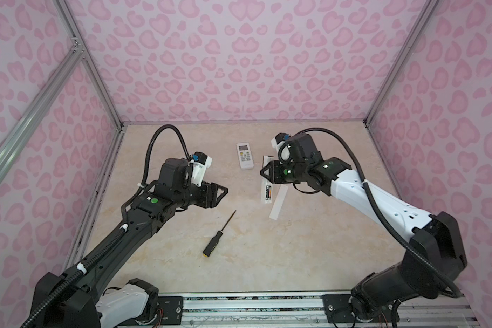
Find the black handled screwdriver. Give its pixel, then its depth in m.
(213, 244), 0.853 m
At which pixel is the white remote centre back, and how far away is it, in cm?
(244, 152), 110.0 cm
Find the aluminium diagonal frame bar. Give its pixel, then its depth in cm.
(50, 88), 77.5 cm
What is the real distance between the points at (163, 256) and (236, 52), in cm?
76.7
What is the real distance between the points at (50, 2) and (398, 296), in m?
1.21
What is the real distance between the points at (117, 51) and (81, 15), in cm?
15.2
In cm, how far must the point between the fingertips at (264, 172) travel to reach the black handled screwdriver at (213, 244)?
28.7
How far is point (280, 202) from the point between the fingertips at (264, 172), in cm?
19.0
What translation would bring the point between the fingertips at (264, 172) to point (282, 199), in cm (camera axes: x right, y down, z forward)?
8.5, 11.3, 12.7
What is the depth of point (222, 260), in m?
0.84
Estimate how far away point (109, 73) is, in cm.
105.5
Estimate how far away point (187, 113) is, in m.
1.22
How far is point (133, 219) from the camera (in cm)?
53.5
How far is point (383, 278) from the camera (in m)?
0.57
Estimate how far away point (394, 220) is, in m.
0.48
